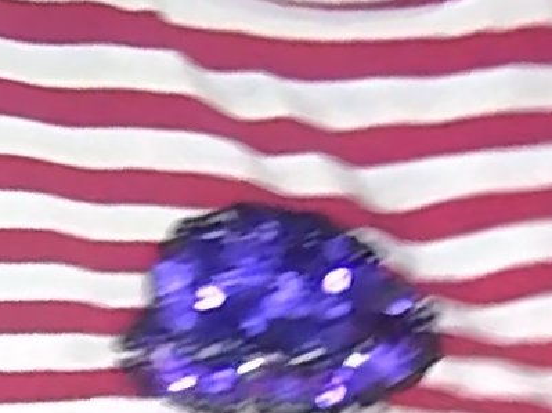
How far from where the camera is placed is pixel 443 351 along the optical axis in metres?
0.225

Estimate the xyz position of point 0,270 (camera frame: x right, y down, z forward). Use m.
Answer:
(-0.061, 0.014, 0.219)

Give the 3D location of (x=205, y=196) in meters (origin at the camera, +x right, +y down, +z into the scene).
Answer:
(-0.015, -0.002, 0.216)

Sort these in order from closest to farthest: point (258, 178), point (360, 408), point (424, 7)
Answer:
point (424, 7), point (258, 178), point (360, 408)

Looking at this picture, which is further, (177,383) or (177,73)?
(177,383)

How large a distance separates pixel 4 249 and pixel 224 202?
50 mm

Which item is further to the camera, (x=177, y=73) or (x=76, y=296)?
(x=76, y=296)

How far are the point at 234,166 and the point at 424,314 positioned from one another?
0.054 metres

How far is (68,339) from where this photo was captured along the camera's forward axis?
0.224m

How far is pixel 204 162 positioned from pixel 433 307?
61 millimetres

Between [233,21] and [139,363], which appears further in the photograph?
[139,363]

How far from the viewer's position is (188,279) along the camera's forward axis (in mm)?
222

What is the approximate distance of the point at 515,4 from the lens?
190mm

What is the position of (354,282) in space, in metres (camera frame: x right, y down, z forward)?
(0.018, 0.017, 0.221)

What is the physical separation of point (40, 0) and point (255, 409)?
0.349 ft

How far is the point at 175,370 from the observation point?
23.0 centimetres

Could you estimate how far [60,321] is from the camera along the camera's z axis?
0.732ft

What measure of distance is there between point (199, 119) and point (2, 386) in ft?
0.259

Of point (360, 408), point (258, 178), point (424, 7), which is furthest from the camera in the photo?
point (360, 408)

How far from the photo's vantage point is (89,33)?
0.648ft

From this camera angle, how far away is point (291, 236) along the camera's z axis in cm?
21.9

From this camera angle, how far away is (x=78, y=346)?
0.225 meters
